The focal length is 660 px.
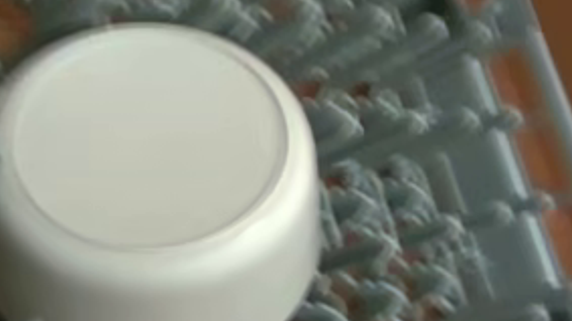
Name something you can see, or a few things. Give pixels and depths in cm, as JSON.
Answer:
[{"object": "greyish bowl", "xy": [148, 196], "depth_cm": 17.2}]

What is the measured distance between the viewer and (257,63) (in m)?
0.21

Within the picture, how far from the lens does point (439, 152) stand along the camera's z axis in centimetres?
42.4

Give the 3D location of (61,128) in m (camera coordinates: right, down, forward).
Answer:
(-0.062, -0.009, 0.176)

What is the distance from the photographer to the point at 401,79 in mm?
426

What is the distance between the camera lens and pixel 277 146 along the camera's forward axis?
190mm

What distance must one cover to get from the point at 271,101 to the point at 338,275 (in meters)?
0.16

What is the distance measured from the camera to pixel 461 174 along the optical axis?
16.59 inches

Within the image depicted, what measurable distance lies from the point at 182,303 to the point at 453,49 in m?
0.31

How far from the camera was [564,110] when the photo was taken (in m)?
0.39

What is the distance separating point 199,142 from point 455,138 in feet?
0.88

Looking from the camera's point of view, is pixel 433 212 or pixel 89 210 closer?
pixel 89 210

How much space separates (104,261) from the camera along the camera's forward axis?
0.16m

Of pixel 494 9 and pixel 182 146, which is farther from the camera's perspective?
pixel 494 9

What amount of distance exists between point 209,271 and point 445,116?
11.19 inches

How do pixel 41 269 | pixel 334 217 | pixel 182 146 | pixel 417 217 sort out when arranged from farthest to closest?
pixel 417 217 > pixel 334 217 > pixel 182 146 > pixel 41 269

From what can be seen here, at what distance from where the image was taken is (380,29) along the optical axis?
38.9cm

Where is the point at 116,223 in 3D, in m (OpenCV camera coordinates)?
(-0.044, 0.016, 0.165)
